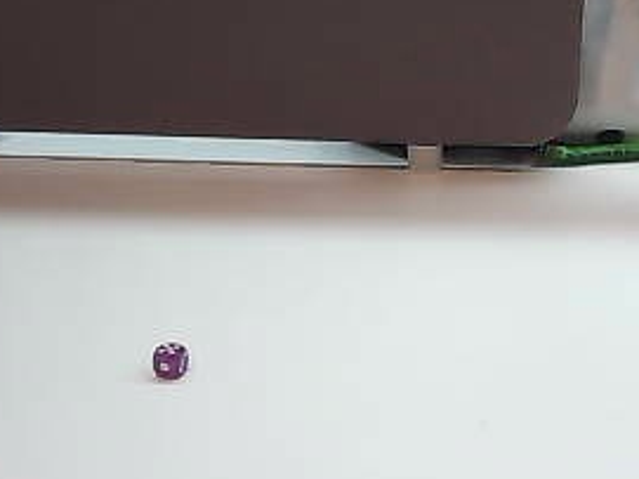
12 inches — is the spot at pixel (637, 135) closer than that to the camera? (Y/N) N
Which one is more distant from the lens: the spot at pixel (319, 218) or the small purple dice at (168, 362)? I think the spot at pixel (319, 218).
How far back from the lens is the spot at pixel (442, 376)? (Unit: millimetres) I'd say 477 millimetres.
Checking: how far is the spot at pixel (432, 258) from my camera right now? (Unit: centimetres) The spot at pixel (432, 258) sits about 60 centimetres away.
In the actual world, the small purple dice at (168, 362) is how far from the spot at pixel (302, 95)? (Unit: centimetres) Close to 28 centimetres.
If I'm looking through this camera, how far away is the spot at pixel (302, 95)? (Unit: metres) Estimated at 0.72 metres.
